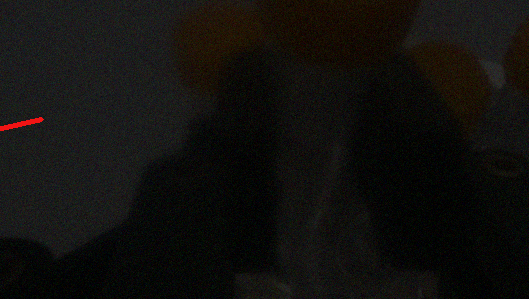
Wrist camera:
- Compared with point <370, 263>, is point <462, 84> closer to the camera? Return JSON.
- {"estimate": true}
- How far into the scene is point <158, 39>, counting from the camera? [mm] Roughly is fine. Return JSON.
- {"estimate_mm": 293}
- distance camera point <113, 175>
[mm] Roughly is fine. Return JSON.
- {"estimate_mm": 244}
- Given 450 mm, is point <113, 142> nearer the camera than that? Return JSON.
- {"estimate": true}
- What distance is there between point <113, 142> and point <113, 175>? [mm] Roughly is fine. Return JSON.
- {"estimate_mm": 19}
